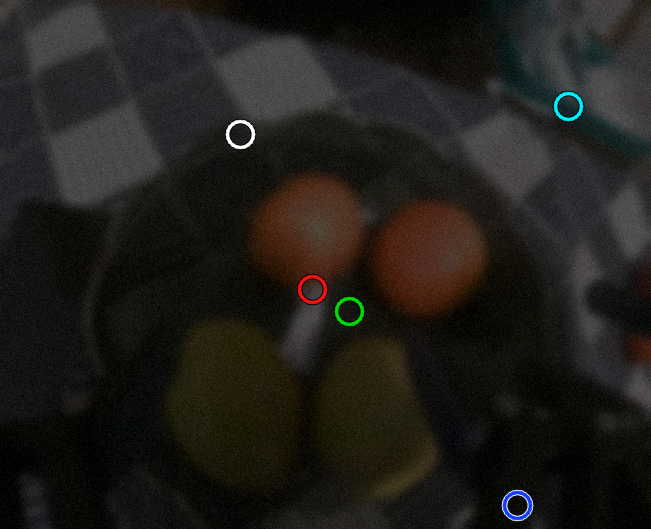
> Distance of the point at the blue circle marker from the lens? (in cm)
5.1 cm
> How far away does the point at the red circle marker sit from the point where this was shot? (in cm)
23.1 cm
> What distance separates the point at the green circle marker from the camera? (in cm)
23.1 cm
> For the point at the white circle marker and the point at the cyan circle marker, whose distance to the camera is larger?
The point at the cyan circle marker
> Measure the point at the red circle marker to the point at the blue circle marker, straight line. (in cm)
18.7 cm
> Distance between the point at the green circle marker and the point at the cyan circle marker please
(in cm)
46.2 cm
